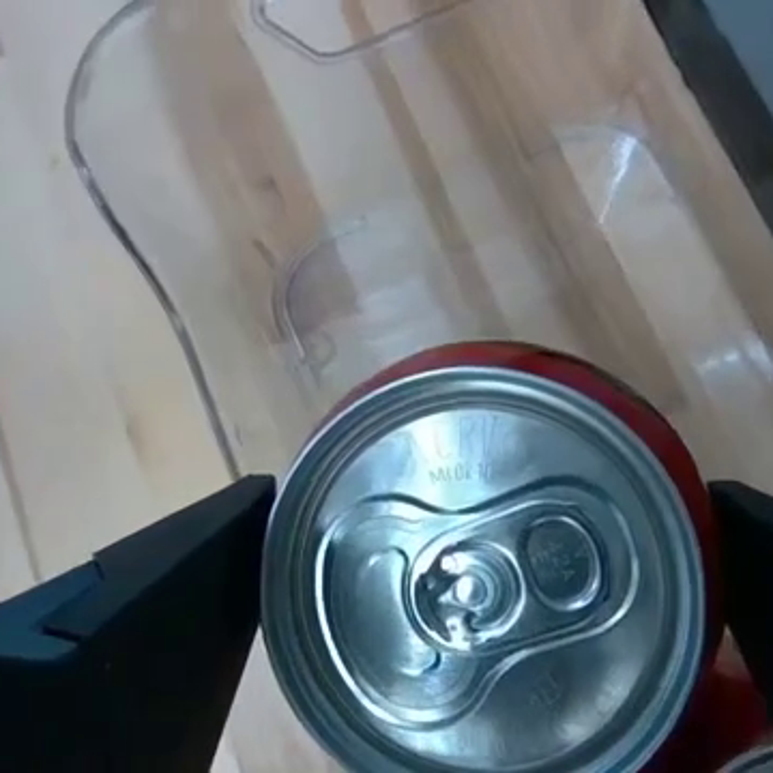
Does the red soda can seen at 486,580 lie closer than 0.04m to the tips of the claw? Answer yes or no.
Yes.

